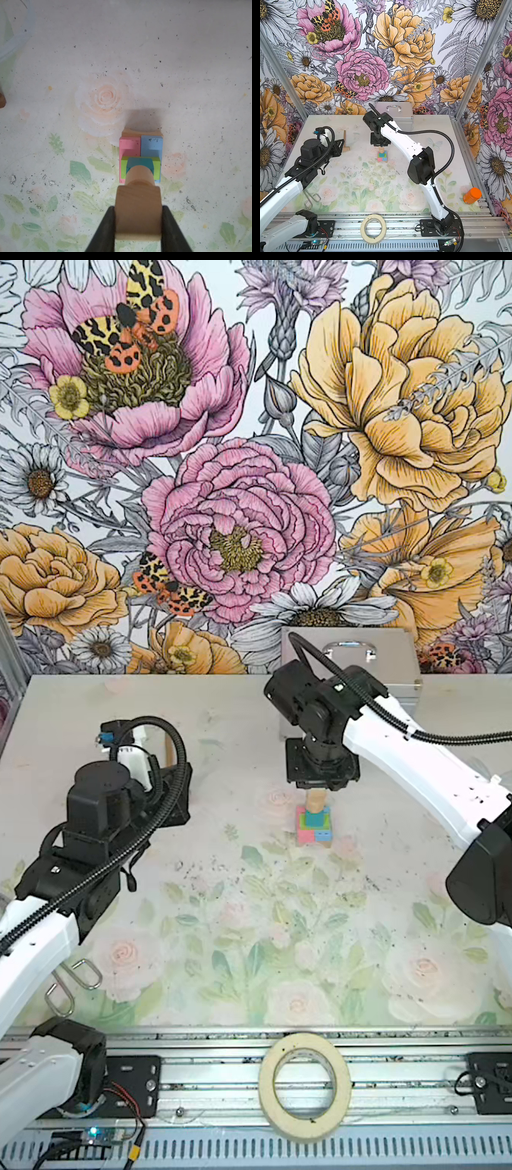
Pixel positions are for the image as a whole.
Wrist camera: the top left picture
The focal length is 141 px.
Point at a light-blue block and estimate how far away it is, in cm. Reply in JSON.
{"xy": [152, 145], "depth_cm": 18.6}
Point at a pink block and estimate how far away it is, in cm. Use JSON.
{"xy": [129, 145], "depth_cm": 18.7}
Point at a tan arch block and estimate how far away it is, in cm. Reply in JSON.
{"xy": [138, 134], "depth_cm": 19.7}
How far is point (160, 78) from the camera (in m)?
0.212
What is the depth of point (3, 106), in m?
0.218
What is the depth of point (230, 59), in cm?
20.5
